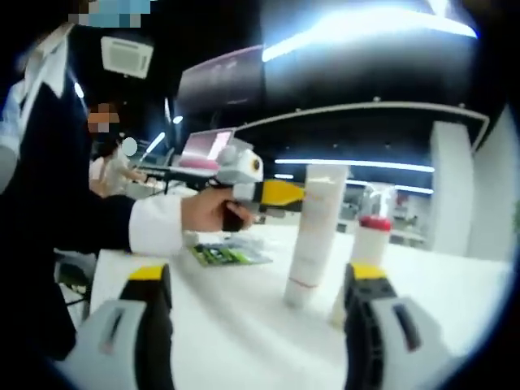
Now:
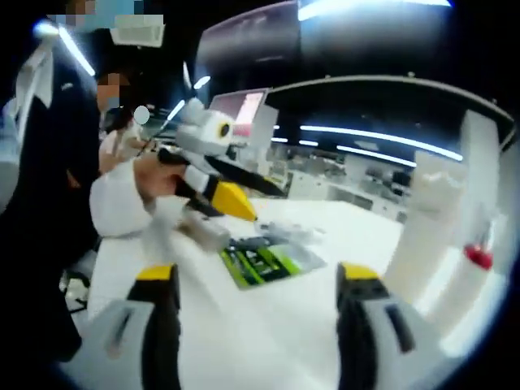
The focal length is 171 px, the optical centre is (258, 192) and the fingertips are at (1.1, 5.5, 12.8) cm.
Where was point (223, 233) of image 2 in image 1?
[193, 234]
